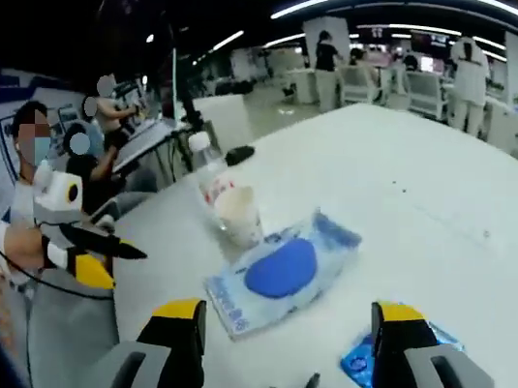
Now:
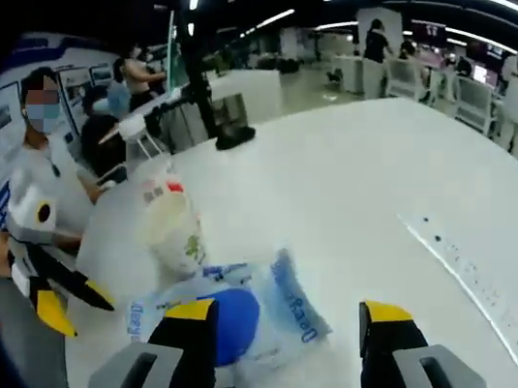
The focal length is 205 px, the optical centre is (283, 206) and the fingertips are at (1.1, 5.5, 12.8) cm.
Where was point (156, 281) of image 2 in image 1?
[223, 259]
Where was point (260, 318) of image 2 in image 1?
[317, 252]
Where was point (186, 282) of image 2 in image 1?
[253, 249]
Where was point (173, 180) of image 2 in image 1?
[230, 179]
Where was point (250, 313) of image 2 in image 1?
[309, 253]
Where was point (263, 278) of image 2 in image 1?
[309, 231]
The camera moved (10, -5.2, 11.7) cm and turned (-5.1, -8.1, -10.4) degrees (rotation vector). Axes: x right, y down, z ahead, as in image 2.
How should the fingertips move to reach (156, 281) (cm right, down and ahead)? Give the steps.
In image 1: (223, 259)
Lens distortion: too large to triangulate
Depth by eye ≈ 21.6 cm
Right of the camera ≈ -16.5 cm
Down from the camera ≈ 9.7 cm
Offset = (right, down, depth) - fingertips = (-16.5, 9.7, 21.6) - (1.1, 5.5, 12.8) = (-17.6, 4.2, 8.8) cm
Is that point where the fingertips would close? no
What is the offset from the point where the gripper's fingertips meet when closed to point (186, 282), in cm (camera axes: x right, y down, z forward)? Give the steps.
In image 1: (253, 249)
Lens distortion: too large to triangulate
Depth by eye ≈ 20.3 cm
Right of the camera ≈ -11.1 cm
Down from the camera ≈ 8.6 cm
Offset = (right, down, depth) - fingertips = (-11.1, 8.6, 20.3) - (1.1, 5.5, 12.8) = (-12.2, 3.1, 7.5) cm
Is that point where the fingertips would close? no
